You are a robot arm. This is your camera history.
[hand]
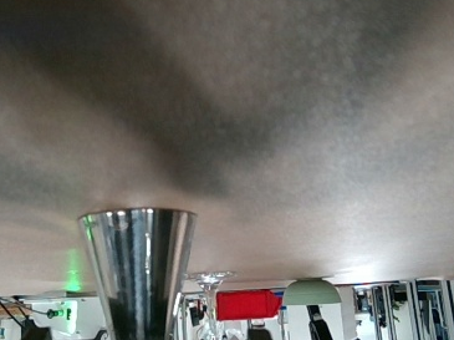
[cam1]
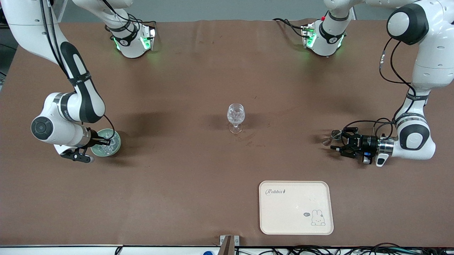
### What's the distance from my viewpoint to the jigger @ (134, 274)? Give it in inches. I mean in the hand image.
5.8 inches

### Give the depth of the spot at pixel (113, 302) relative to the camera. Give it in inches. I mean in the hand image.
5.9 inches

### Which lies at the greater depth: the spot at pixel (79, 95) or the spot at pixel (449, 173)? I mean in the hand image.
The spot at pixel (449, 173)

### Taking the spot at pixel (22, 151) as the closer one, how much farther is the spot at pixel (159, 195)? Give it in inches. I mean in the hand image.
1.7 inches

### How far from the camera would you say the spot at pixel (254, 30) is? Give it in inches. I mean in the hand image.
2.1 inches

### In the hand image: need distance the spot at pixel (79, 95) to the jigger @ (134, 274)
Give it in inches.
3.7 inches

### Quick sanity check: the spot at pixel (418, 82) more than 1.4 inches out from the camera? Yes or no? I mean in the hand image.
Yes

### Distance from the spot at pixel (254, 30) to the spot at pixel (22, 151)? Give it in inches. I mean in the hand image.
2.0 inches

